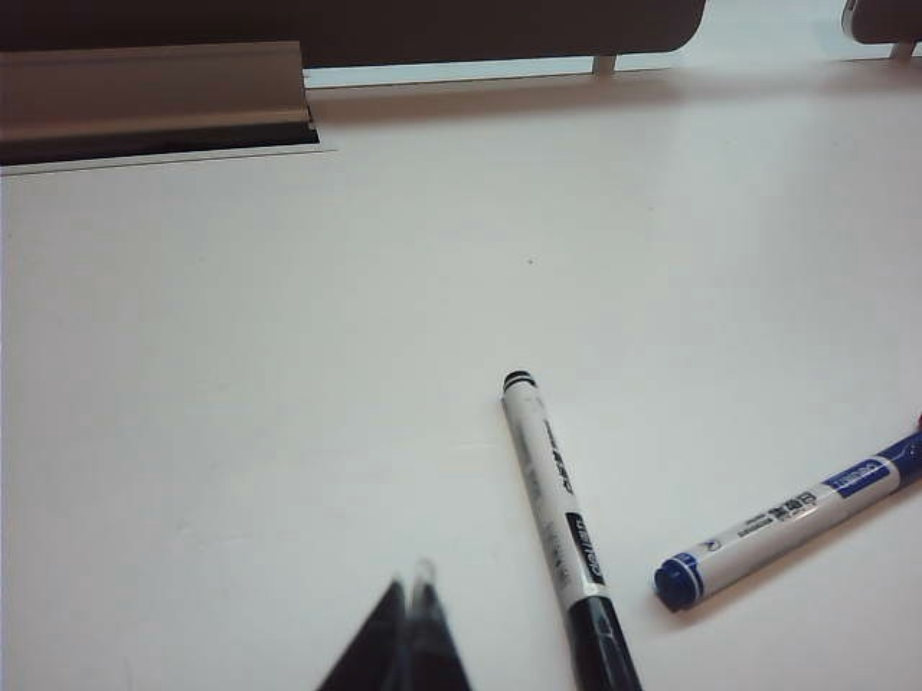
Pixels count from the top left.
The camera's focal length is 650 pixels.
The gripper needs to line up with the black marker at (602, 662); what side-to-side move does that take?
right: 5cm
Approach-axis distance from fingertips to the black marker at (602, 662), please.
6cm
